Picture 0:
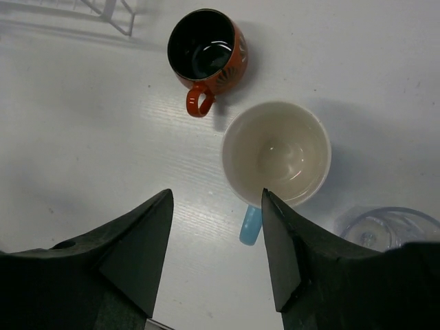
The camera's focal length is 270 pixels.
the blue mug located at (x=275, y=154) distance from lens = 11.3 inches.
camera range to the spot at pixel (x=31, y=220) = 15.2 inches.
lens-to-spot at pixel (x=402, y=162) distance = 10.5 inches.
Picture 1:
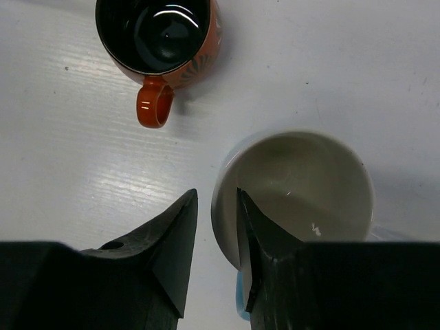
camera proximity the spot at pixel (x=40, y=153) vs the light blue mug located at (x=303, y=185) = The light blue mug located at (x=303, y=185).
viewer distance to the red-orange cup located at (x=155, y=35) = 8.1 inches.
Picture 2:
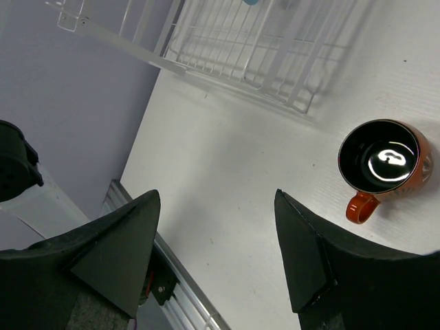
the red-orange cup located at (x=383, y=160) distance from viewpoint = 11.3 inches.
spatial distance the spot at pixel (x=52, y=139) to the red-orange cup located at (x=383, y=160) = 27.0 inches.
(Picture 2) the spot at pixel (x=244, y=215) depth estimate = 16.9 inches.
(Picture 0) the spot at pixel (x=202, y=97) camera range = 12.7 inches.
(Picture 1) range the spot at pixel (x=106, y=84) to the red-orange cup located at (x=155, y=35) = 2.4 inches.
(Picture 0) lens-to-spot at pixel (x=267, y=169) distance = 11.3 inches.
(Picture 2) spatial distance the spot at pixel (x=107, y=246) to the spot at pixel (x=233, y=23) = 21.0 inches.
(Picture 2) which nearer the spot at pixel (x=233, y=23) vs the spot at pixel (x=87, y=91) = The spot at pixel (x=233, y=23).
